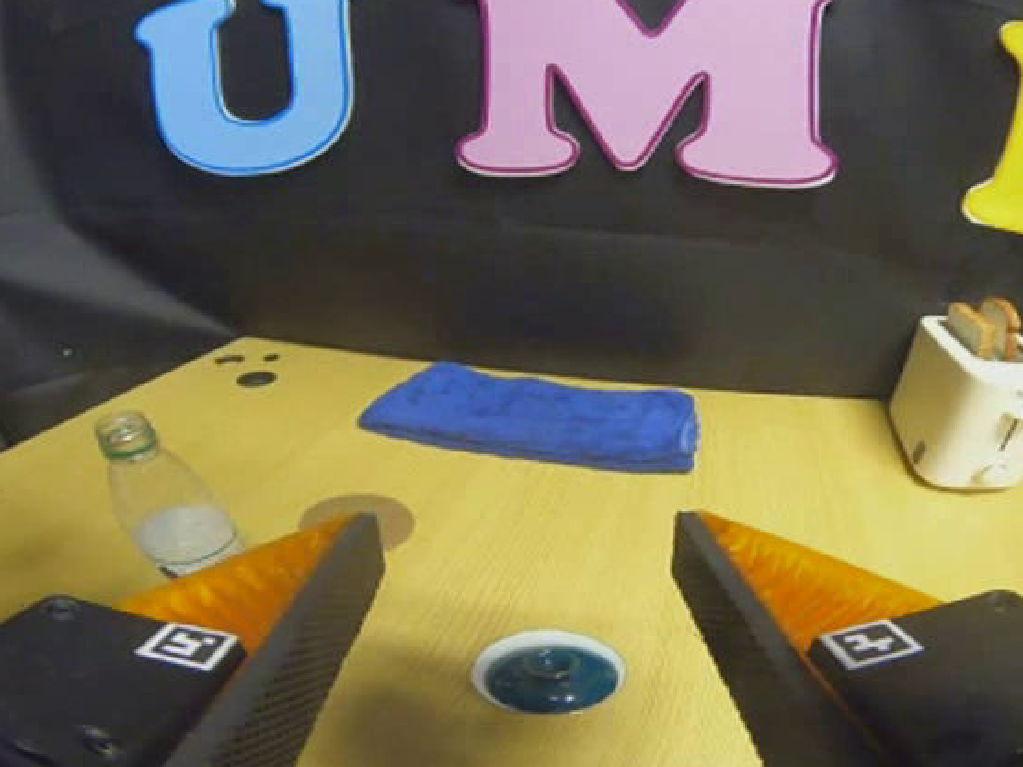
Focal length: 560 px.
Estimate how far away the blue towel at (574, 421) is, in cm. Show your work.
Physical size ≈ 37.1 cm
Edges: (379, 398), (696, 436)
Size in the image = √((696 - 379)² + (436 - 398)²) = 319 px
Depth = focal length · physical size / size in the image = 560 · 37.1 / 319 = 65.1 cm
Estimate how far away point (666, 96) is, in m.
0.463
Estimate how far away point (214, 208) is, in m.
0.633
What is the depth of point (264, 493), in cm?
49.3
